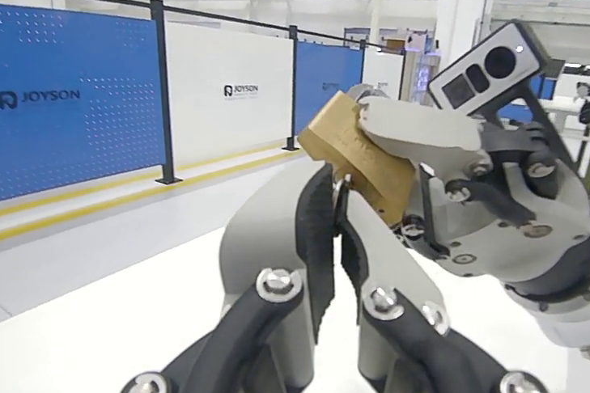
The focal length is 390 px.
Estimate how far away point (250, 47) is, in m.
3.099
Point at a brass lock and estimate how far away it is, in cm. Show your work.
Position in the image: (351, 147)
Edge pixels: (316, 115), (409, 197)
Size in the image = sqrt((409 - 316)^2 + (197 - 115)^2) = 124 px
Real size: about 4.4 cm
Distance = focal length * real size / size in the image = 390 * 4.4 / 124 = 13.8 cm
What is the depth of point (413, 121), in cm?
14.2
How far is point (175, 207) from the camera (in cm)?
225.0
